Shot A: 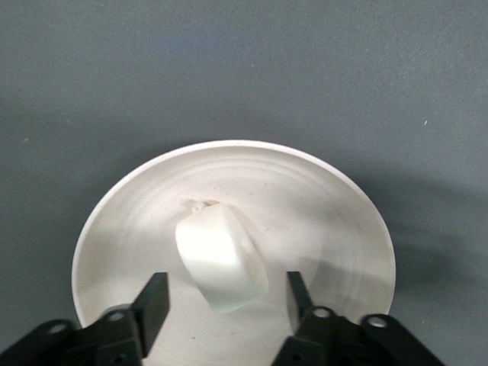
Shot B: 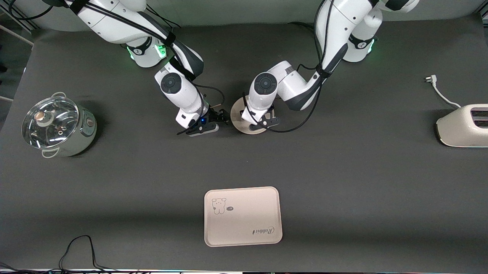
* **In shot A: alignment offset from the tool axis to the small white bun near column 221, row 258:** Left by 0 centimetres and up by 2 centimetres.
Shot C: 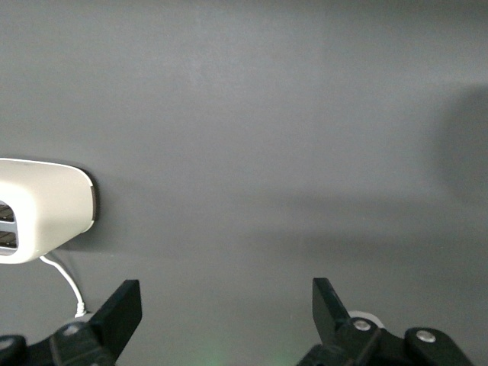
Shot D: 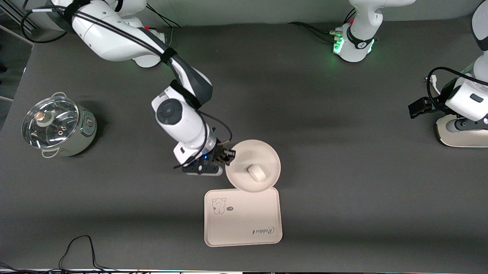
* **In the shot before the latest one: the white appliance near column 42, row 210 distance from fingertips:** 39 centimetres.
